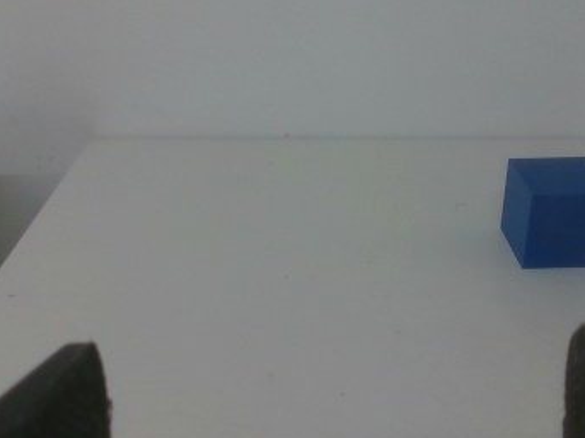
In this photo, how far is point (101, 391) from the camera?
117 mm

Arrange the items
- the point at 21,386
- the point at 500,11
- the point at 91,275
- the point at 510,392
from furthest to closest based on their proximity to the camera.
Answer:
the point at 500,11 > the point at 91,275 > the point at 510,392 > the point at 21,386

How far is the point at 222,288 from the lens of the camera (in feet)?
1.500

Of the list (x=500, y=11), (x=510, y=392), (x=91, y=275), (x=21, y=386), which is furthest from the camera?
(x=500, y=11)

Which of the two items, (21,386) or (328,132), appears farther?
(328,132)

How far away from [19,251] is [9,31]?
0.212 metres

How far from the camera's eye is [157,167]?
61.0 centimetres

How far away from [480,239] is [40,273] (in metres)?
0.277

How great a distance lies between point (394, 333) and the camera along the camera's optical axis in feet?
1.361

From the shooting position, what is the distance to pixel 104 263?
486mm

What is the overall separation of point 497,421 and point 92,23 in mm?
436

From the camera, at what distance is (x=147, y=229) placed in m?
0.524

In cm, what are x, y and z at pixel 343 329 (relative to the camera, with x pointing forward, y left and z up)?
(41.9, -2.8, -6.0)

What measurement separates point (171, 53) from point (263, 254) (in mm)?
218

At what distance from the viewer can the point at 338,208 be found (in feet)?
1.772

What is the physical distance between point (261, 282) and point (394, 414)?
133mm

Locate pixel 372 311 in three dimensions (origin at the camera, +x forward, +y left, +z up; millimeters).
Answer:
(434, -45, -52)

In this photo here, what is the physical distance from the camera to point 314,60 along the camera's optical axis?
2.021 feet

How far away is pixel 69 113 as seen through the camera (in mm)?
652

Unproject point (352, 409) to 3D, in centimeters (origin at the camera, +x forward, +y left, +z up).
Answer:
(36.5, -2.8, -9.0)

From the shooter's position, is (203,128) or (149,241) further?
(203,128)

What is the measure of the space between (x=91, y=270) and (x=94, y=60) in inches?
8.64
